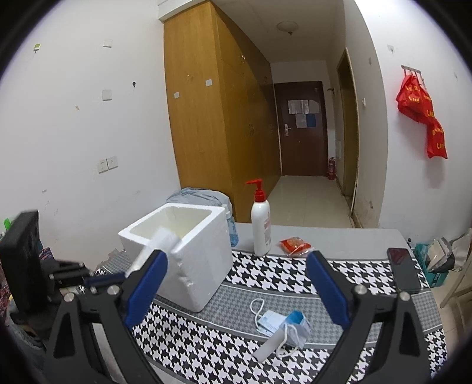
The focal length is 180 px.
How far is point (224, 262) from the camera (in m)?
0.393
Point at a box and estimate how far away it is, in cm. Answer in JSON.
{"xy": [183, 254], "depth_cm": 26.4}
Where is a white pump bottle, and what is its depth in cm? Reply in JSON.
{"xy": [261, 224], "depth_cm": 43.0}
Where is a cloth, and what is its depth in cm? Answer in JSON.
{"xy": [159, 245], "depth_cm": 18.6}
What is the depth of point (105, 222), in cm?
104.3
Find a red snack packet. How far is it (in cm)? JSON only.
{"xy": [295, 245], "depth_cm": 44.6}
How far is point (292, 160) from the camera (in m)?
3.711
